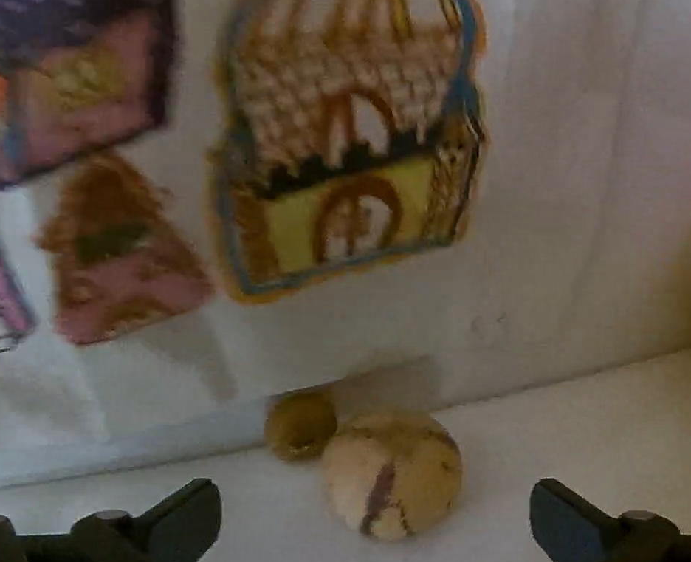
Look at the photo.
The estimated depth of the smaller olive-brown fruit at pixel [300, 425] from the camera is 208 mm.
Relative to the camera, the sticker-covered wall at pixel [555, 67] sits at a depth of 157 mm.
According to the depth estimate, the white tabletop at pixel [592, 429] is 223 mm from the camera.
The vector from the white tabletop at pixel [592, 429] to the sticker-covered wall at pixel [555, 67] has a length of 156 mm.
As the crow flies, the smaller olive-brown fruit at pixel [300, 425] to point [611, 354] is 155 mm.
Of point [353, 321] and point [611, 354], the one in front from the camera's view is point [353, 321].
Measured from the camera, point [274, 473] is 212 mm away.
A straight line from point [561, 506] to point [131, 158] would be 133 mm long.
